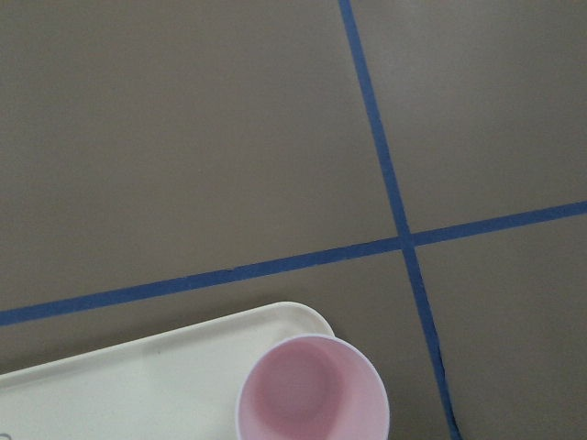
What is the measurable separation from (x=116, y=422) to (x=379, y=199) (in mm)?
239

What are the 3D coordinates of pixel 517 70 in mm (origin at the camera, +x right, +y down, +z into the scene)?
(192, -131, 364)

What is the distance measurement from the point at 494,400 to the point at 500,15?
0.320m

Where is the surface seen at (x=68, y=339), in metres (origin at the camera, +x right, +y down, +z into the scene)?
(-0.151, 0.079, 0.286)

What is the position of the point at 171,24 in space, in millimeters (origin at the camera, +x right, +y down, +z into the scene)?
(-98, -159, 342)

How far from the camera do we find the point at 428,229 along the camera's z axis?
326 mm

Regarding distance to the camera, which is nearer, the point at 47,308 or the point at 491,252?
the point at 47,308

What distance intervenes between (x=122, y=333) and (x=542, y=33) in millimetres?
423

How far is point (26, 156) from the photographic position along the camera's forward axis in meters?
0.309

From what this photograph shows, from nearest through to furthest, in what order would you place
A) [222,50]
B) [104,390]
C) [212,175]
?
[104,390]
[212,175]
[222,50]

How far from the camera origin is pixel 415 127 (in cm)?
34.4

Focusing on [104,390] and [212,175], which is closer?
[104,390]

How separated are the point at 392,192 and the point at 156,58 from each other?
212mm

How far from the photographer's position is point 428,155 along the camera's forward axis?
339 millimetres

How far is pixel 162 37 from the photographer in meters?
0.339

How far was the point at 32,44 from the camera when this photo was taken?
328 mm

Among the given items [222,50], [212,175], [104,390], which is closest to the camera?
[104,390]

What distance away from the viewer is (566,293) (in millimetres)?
326

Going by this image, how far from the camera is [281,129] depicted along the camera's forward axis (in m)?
0.332

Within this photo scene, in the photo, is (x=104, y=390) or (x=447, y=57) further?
(x=447, y=57)

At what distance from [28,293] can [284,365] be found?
18.1 centimetres

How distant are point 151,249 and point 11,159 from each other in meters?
0.122

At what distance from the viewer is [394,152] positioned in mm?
337
